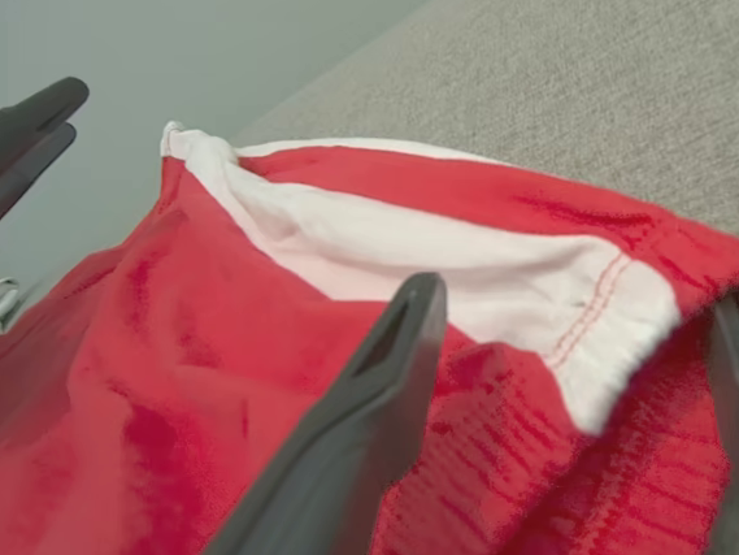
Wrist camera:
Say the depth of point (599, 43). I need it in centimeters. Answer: From where the picture was taken, point (599, 43) is about 17.3 cm away.
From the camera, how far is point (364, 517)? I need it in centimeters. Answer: The depth of point (364, 517) is 7.9 cm.
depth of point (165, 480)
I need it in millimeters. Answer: The z-distance from the camera to point (165, 480) is 170 mm.
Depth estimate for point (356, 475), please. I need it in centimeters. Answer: Relative to the camera, point (356, 475) sits at a depth of 7.8 cm.
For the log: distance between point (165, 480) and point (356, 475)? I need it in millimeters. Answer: The 3D distance between point (165, 480) and point (356, 475) comes to 105 mm.
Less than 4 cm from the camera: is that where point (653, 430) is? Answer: no
